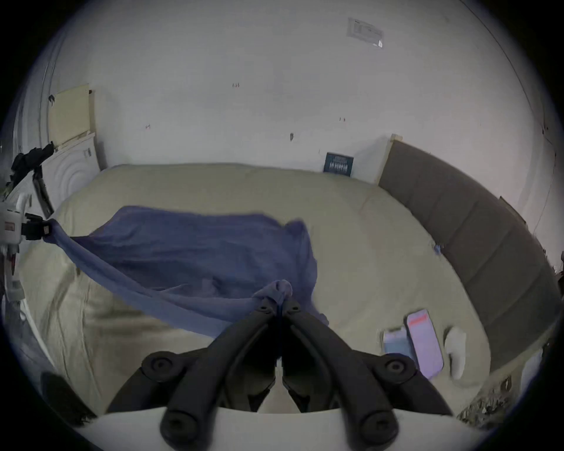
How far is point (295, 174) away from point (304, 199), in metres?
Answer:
0.285
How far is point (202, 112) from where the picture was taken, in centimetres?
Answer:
75.1
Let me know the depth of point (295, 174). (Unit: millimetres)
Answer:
844
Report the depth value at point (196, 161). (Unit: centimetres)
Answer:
93.4
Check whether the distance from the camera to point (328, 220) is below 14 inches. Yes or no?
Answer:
No
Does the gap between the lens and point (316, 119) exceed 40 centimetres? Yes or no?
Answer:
Yes
